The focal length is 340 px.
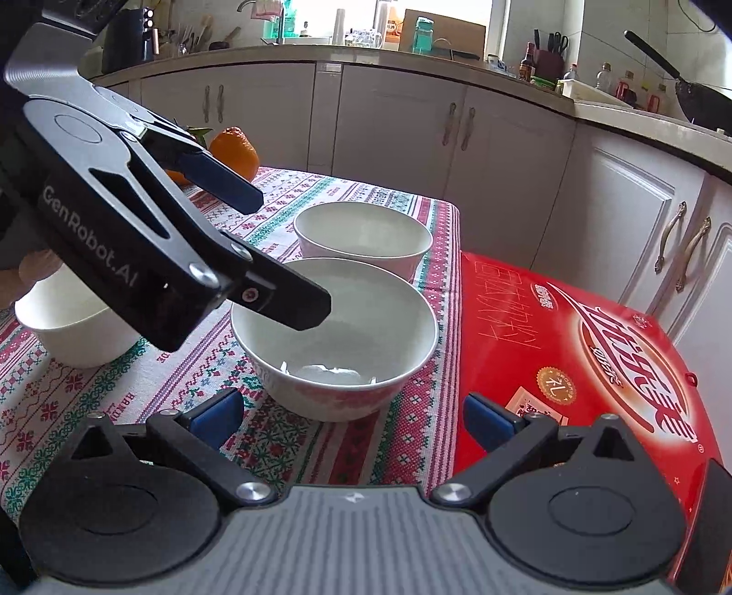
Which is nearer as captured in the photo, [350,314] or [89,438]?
[89,438]

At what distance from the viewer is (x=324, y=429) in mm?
179

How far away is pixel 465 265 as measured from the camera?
1.223 ft

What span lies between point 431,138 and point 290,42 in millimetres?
898

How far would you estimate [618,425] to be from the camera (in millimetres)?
71

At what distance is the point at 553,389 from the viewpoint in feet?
0.777

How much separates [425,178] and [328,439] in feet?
3.359

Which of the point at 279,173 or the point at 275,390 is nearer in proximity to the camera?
the point at 275,390

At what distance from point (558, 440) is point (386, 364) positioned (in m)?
0.128

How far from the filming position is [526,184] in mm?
954

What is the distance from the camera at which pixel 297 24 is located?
115.5 cm

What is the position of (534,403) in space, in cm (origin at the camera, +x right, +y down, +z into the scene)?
(13.6, 6.7, 22.5)

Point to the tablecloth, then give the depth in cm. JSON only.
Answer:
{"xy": [151, 394], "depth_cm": 17.8}

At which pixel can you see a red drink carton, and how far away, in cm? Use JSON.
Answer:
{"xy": [581, 348], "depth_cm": 27.9}

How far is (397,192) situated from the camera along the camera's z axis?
1.718 feet

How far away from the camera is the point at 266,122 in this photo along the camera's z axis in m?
1.002

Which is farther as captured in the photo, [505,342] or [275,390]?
[505,342]

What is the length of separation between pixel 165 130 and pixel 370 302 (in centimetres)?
15.8

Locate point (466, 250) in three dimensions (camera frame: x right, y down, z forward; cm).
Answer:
(39.7, -22.4, 114.4)
